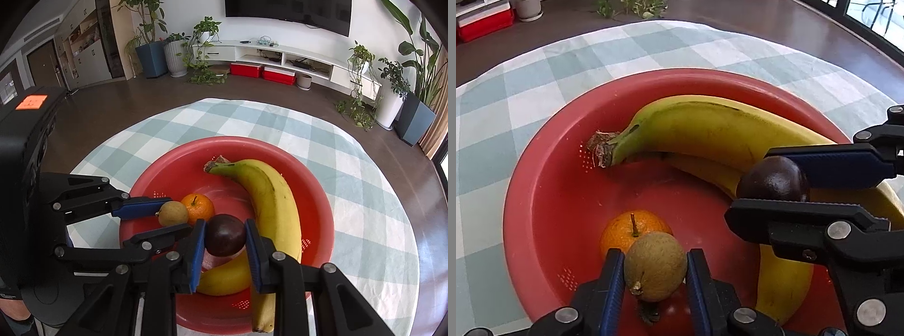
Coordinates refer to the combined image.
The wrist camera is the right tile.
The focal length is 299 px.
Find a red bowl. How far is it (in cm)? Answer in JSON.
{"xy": [548, 182], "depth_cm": 14.3}
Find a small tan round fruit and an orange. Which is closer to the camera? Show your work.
Small tan round fruit: at (655, 266), depth ≈ 10.7 cm
Orange: at (623, 228), depth ≈ 14.8 cm
Compare the depths: 10.7 < 14.8
Answer: small tan round fruit
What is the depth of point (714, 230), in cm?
18.0
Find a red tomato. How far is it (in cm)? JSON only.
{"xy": [671, 320], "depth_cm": 12.3}
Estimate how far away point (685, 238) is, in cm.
17.8
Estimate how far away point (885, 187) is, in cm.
10.4
